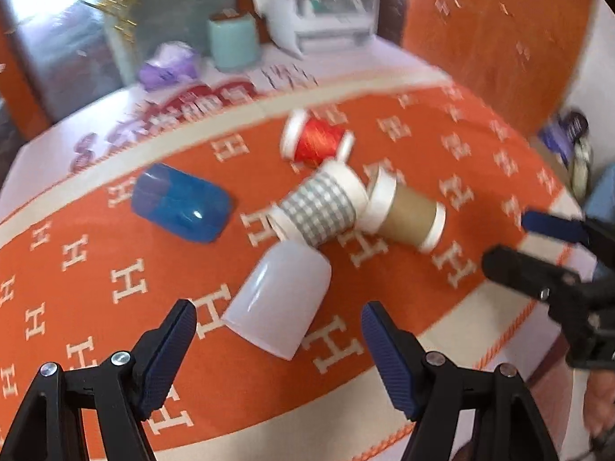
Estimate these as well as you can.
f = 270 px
**Question:** camera-relative depth of the white cup at (273, 310) versus the teal canister: closer or farther?
**Answer:** closer

**Question:** Is the width of the grey checked paper cup at (325, 206) small enough for fingers that open to 3 cm? Answer yes or no.
**Answer:** no

**Question:** Would a robot that picked up the blue translucent cup at (179, 202) and carried it to the teal canister need to move it farther from the camera or closer to the camera?
**Answer:** farther

**Question:** Keeping the grey checked paper cup at (325, 206) where it is, which way must the blue translucent cup at (179, 202) be moved to reach it, right or left?
**Answer:** right

